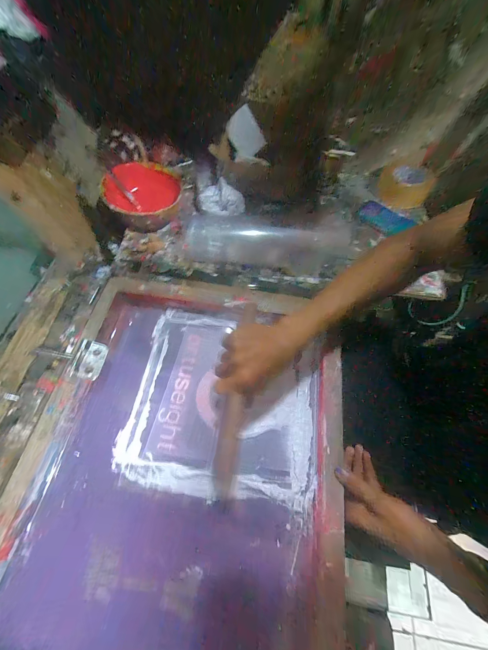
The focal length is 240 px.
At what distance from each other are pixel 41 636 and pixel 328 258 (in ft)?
2.38

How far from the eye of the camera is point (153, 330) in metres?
0.47

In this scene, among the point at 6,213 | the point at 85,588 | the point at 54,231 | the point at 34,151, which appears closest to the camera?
the point at 85,588

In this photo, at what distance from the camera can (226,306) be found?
45.6 centimetres

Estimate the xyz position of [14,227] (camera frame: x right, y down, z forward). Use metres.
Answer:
(-0.540, -0.229, 0.558)

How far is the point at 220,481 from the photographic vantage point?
36.3cm

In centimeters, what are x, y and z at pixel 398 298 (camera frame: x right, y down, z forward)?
(23.3, -4.1, 35.7)

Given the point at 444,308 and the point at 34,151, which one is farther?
the point at 34,151

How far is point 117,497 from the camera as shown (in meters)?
0.35

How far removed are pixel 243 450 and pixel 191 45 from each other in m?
0.62

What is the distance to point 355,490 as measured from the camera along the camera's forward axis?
319 mm

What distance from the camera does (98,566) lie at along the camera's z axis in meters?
0.33

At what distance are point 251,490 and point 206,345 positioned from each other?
24.8 cm

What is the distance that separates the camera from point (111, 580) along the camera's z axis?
31.9cm

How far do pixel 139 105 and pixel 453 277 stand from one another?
0.67 meters

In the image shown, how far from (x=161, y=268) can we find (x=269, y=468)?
1.501ft

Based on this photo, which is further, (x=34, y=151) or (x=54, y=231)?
(x=54, y=231)

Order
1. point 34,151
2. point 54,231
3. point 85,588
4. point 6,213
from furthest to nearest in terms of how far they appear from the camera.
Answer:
point 54,231, point 6,213, point 34,151, point 85,588

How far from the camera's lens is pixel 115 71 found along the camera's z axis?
44.8 cm

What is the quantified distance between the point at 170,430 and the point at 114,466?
0.319ft

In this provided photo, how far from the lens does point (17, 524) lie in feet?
1.03

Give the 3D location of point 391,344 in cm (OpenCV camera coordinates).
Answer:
(23.6, 3.1, 37.8)

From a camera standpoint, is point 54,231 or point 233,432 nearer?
point 233,432
